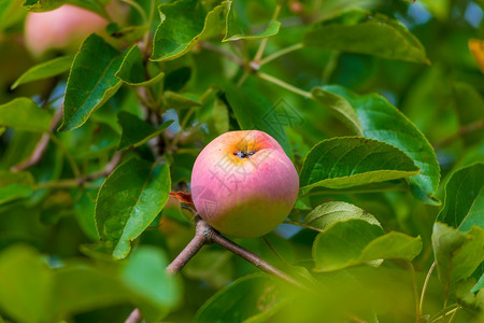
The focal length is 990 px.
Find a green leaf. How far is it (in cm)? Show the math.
Position in the image: (367, 37)
Edge pixels: (305, 33), (423, 46)
Apparent size = sqrt((423 - 305)^2 + (46 - 33)^2) = 119 px
Real size: about 8.1 cm
Distance from the camera = focal length * real size / apparent size = 990 * 8.1 / 119 = 67.4 cm
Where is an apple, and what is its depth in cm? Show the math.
Position in the image: (244, 183)
Edge pixels: (221, 135), (268, 232)
Apparent size = sqrt((268 - 221)^2 + (232 - 135)^2) = 108 px
Real size: about 6.0 cm
Distance from the camera = focal length * real size / apparent size = 990 * 6.0 / 108 = 55.0 cm
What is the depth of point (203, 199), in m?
0.55
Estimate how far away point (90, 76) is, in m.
0.61
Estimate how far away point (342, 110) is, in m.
0.64
